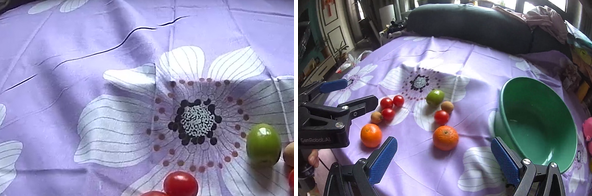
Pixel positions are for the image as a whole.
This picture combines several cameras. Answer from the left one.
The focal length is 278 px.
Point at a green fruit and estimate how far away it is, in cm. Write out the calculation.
Position in the image: (263, 143)
Opposite edges: (264, 123), (264, 166)
Apparent size = 166 - 123 = 43 px
True size ≈ 3.8 cm
Depth = focal length · true size / apparent size = 278 · 3.8 / 43 = 24.6 cm
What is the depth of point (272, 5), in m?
0.46
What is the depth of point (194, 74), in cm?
28.7
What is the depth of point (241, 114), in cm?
27.1
